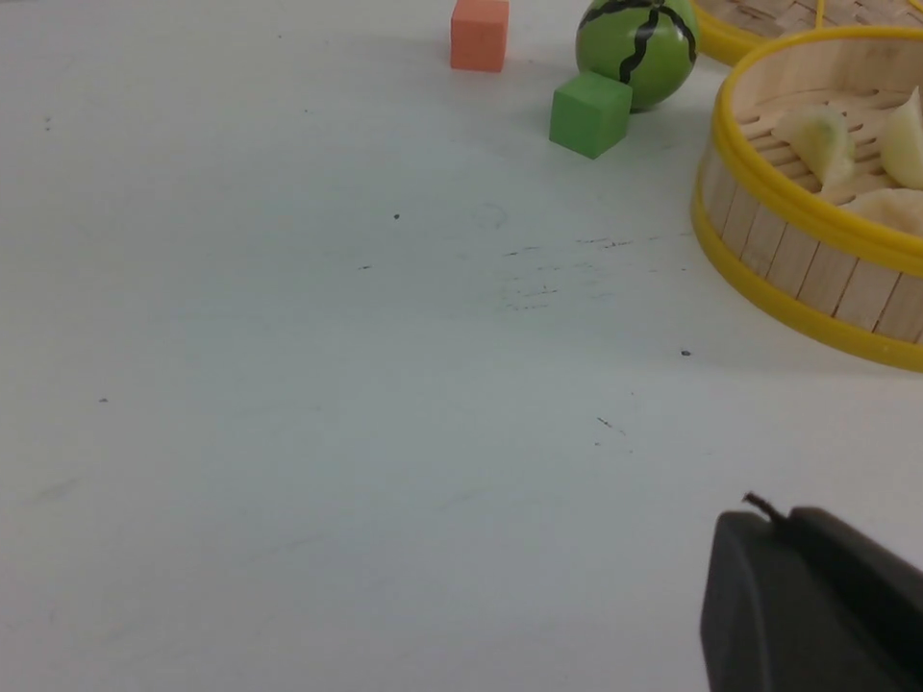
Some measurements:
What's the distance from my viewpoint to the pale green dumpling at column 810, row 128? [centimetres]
Roughly 45.8 centimetres
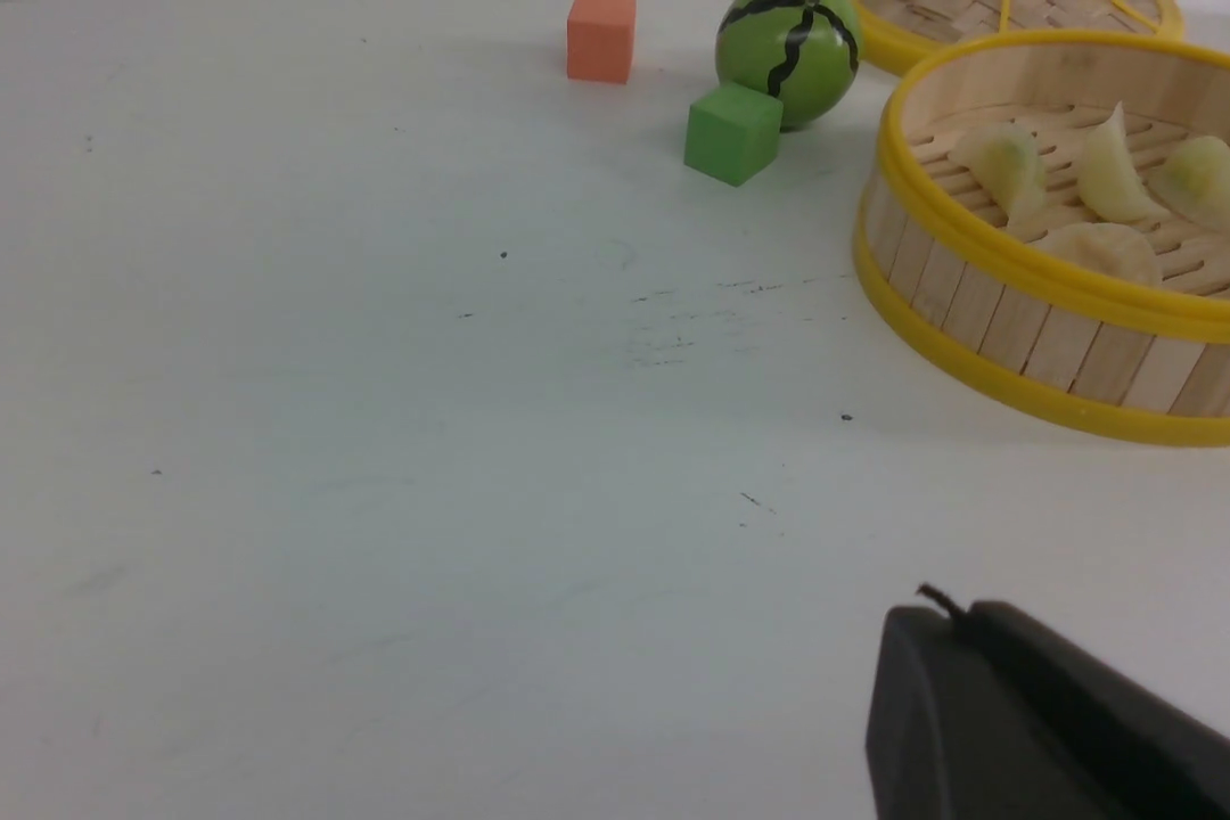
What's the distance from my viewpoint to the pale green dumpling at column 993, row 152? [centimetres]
Roughly 45.7 centimetres
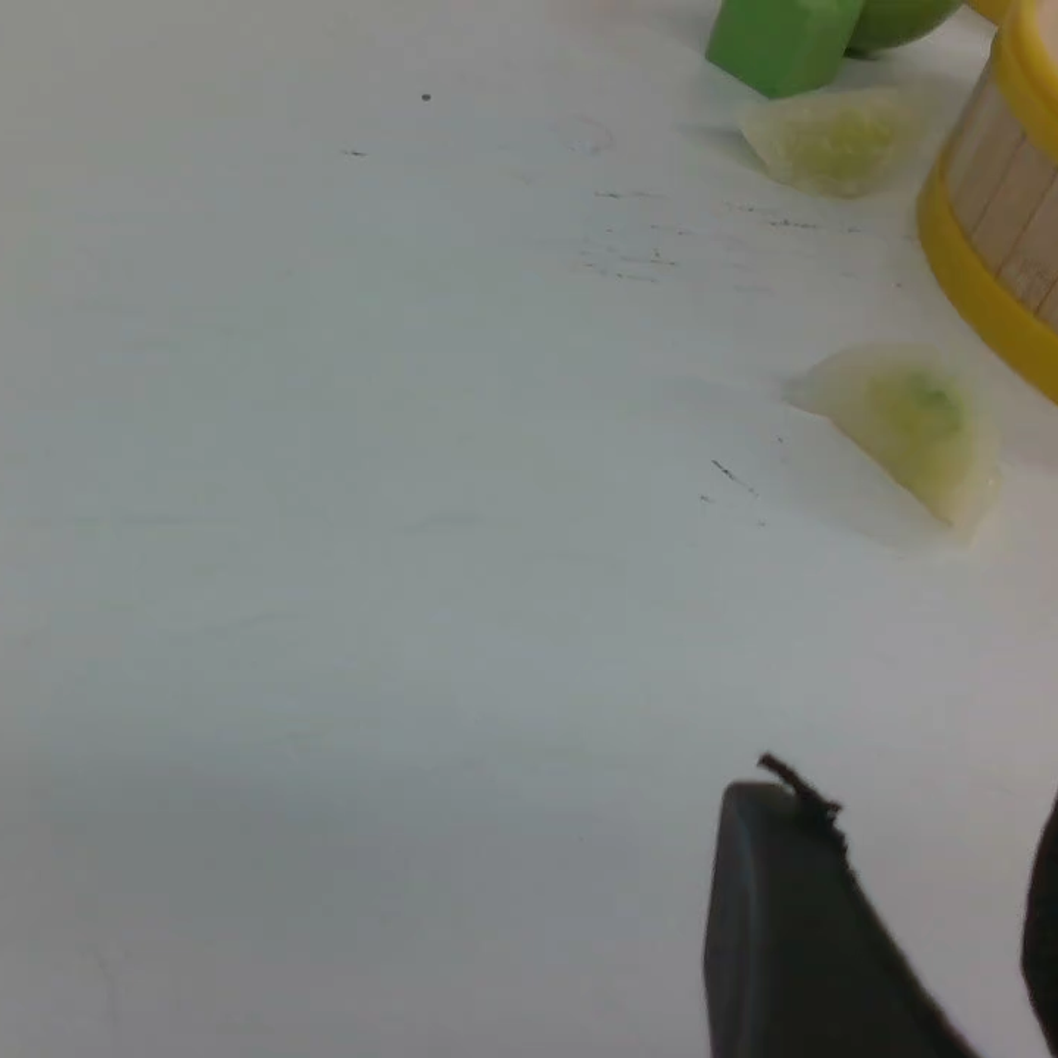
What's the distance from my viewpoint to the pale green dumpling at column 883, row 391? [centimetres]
Roughly 34.4 centimetres
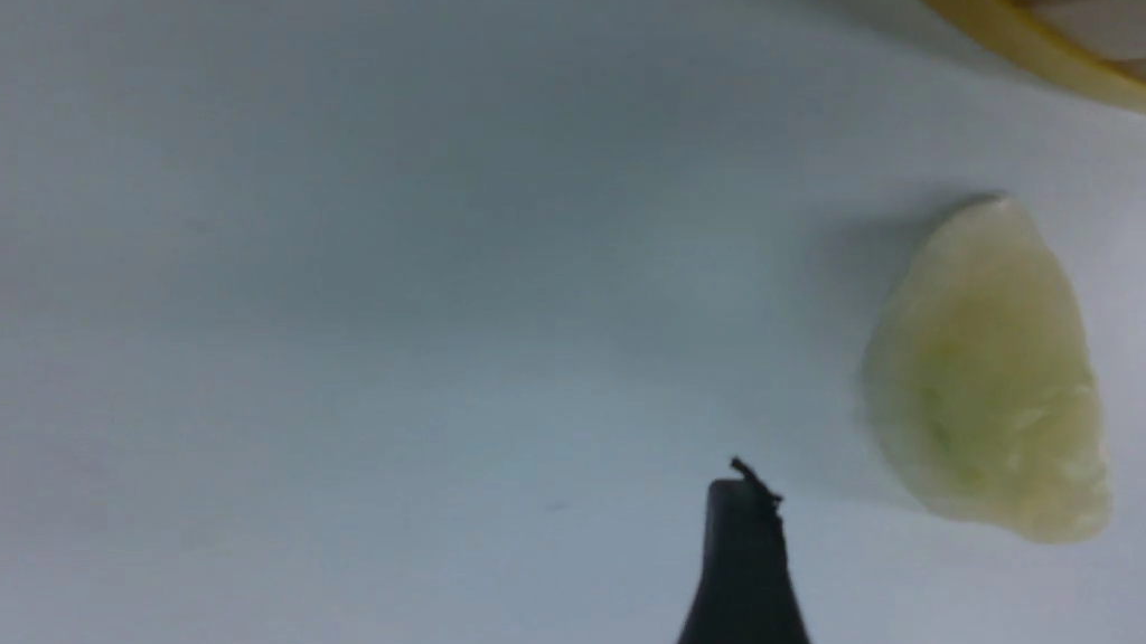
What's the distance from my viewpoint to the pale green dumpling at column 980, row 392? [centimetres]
Roughly 16.4 centimetres
